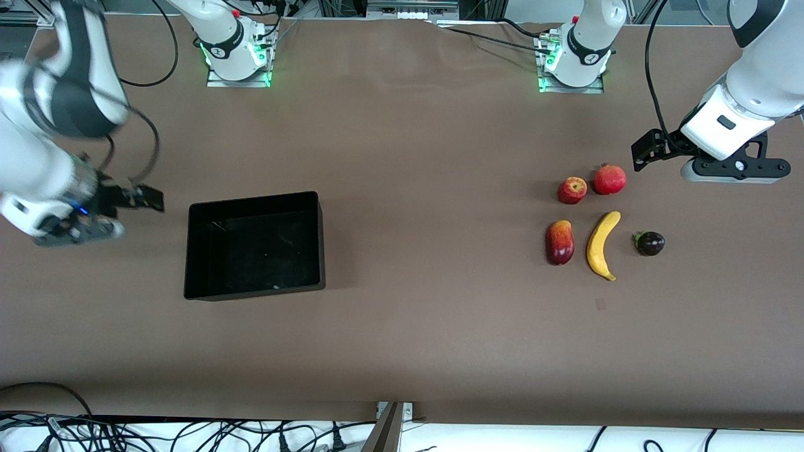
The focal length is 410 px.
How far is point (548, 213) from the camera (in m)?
1.125
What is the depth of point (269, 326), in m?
1.028
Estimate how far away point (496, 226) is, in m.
1.113
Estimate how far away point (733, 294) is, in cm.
105.2
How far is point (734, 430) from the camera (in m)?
0.958
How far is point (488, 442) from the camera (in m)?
0.950
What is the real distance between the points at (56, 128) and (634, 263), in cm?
121.8
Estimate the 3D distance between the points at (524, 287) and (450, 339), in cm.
23.6
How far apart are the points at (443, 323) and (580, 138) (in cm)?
67.1
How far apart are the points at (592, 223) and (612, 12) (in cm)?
53.1
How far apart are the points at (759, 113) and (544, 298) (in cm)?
65.6
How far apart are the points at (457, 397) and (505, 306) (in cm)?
25.3
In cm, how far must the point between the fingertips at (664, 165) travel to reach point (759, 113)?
23.5
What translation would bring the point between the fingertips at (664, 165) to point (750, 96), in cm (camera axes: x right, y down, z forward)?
-5.2, -4.4, -23.5
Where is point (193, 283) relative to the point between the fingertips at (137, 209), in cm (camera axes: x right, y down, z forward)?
1.5, 17.4, 19.1
